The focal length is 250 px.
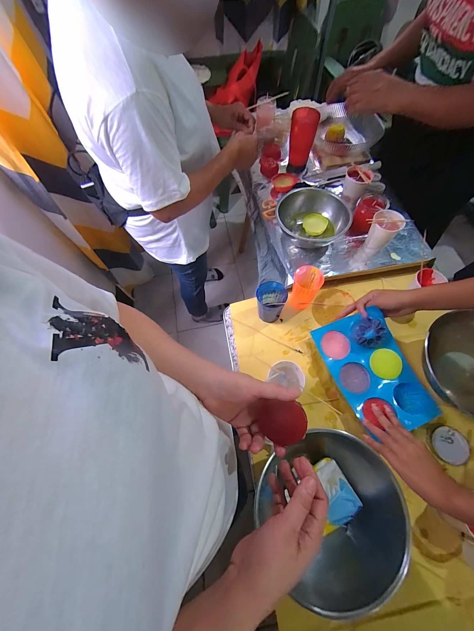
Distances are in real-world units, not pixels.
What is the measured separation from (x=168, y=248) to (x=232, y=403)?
62.5 cm

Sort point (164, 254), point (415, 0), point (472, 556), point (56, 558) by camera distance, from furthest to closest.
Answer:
point (415, 0), point (164, 254), point (472, 556), point (56, 558)

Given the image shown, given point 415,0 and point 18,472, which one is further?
point 415,0

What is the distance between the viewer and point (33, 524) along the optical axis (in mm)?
127

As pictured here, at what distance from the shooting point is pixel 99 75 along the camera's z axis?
0.411m

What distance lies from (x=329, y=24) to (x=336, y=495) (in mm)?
1775

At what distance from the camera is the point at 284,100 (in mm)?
927

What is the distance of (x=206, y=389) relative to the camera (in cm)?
34.2

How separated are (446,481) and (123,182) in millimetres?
848

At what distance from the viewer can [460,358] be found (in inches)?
20.74

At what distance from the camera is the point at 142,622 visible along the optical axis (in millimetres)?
138

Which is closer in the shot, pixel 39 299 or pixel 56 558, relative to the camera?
pixel 56 558

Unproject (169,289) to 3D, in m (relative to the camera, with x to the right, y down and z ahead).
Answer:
(-0.390, -0.149, 1.484)

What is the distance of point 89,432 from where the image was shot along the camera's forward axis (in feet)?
0.511

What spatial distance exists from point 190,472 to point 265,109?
3.558 ft

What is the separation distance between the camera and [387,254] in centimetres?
64.5

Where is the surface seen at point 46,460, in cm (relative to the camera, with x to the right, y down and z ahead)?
(-10.5, 8.1, 13.9)

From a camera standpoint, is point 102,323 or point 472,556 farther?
point 472,556

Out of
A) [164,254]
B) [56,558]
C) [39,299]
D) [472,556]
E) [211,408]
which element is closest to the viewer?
[56,558]

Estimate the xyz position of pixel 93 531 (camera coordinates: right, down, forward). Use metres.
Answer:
(-0.079, 0.120, 0.138)

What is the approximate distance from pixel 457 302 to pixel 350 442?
334mm

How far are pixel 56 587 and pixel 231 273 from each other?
1.467m

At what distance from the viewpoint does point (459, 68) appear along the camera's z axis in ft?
1.761
